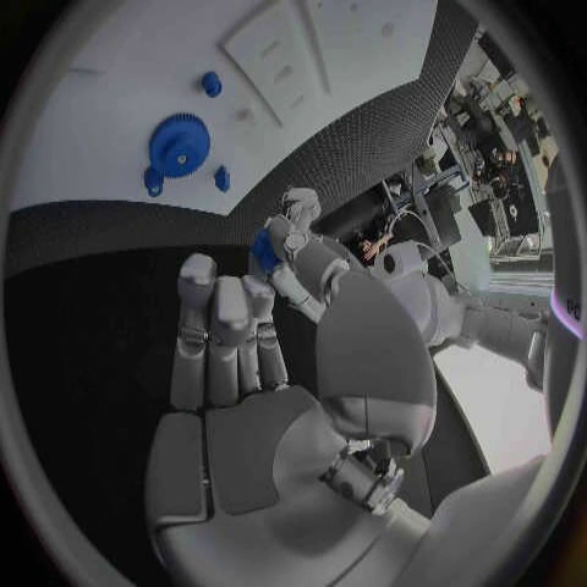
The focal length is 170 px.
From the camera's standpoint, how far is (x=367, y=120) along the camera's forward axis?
0.661 feet

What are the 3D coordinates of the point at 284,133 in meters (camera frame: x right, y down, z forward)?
(-0.005, -0.166, 0.178)

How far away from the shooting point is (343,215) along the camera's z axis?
147.7 cm

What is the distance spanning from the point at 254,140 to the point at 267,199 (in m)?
0.158

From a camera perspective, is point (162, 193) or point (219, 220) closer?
point (162, 193)

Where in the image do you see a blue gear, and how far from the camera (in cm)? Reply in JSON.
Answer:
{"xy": [179, 144], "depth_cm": 10.2}

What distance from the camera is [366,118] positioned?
0.195 meters

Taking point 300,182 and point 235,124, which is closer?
point 235,124

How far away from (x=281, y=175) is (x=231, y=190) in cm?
9.3

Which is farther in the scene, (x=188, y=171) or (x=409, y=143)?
(x=409, y=143)

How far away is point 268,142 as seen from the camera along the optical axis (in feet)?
0.595

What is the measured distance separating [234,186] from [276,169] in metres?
0.074

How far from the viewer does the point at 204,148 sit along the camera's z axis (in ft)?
0.412

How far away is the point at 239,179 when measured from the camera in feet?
0.718

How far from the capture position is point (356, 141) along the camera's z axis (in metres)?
0.250

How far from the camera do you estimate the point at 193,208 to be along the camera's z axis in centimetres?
21.7

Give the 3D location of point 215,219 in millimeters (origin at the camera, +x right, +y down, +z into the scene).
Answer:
(-138, -112, 286)

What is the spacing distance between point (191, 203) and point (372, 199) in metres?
1.501
